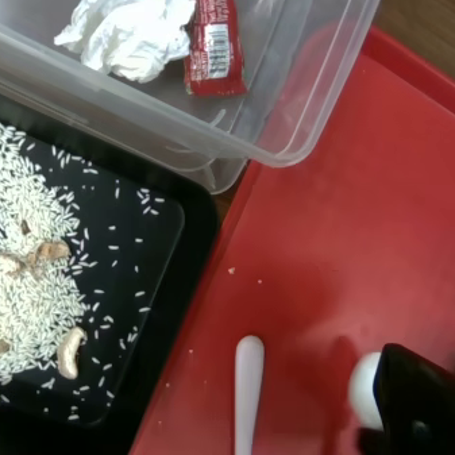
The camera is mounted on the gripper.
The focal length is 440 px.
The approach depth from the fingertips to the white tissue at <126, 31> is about 21.0 centimeters.
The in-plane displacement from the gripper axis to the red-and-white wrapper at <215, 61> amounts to 3.1 centimeters right and 3.6 centimeters up.
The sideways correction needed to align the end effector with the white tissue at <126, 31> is 2.4 centimeters left.
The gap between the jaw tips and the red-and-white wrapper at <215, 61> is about 22.9 centimeters.
